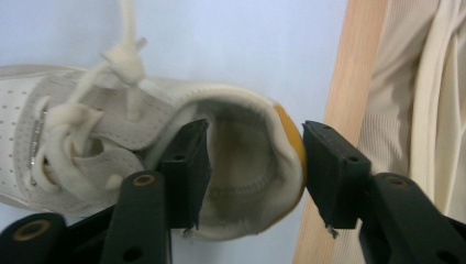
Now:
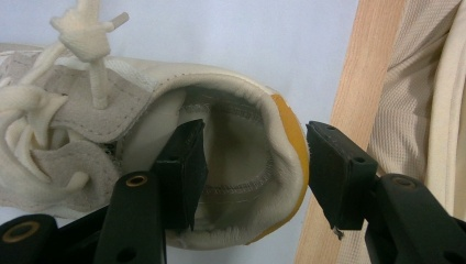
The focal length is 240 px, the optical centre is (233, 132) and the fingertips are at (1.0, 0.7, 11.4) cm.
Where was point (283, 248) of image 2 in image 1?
[283, 243]
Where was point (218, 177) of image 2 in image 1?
[224, 179]
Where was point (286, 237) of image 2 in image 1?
[285, 233]
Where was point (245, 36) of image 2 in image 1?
[244, 52]
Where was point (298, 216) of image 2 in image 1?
[296, 213]
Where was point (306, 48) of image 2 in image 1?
[298, 61]
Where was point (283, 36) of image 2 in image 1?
[277, 51]
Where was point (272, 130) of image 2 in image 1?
[276, 134]
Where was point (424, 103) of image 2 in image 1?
[406, 109]
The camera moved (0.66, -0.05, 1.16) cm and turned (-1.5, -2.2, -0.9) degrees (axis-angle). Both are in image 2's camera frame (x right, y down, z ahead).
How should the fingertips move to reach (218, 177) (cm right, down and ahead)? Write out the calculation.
Match in image 1: (224, 179)
Lens distortion: small
With the camera's turn undone = (224, 179) rotated by (1.5, 2.2, 0.9) degrees = (233, 172)
Shift in x = 233 - 218 = 15 px
Pixels from centre = 233 - 233 = 0 px
Depth = (focal length × move right - pixels from centre × move ahead) / shift = (240 × 0.66 - 0 × 1.16) / 15 = (158.4 - 0) / 15 = 158.4 / 15 = 10.6 cm
Right of the camera = (x - centre x) × depth / focal length = (218 - 233) × 10.6 / 240 = -0.7 cm
Down from the camera = (y - centre y) × depth / focal length = (177 - 132) × 10.6 / 240 = 2.0 cm
From the fingertips = (right, down, depth) - fingertips = (-0.7, 2.0, 10.6) - (1.0, 0.7, 11.4) = (-1.7, 1.3, -0.8) cm
Between the fingers? yes
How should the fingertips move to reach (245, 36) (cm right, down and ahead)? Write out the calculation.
Match in image 1: (244, 52)
Lens distortion: small
With the camera's turn undone = (244, 52) rotated by (1.5, 2.2, 0.9) degrees = (255, 45)
Shift in x = 255 - 245 = 10 px
Pixels from centre = 255 - 233 = 22 px
Depth = (focal length × move right - pixels from centre × move ahead) / shift = (240 × 0.66 - 22 × 1.16) / 10 = (158.4 - 25.52) / 10 = 132.88 / 10 = 13.3 cm
Right of the camera = (x - centre x) × depth / focal length = (245 - 233) × 13.3 / 240 = 0.7 cm
Down from the camera = (y - centre y) × depth / focal length = (36 - 132) × 13.3 / 240 = -5.3 cm
From the fingertips = (right, down, depth) - fingertips = (0.7, -5.3, 13.3) - (1.0, 0.7, 11.4) = (-0.3, -6.0, 1.9) cm
Between the fingers? no
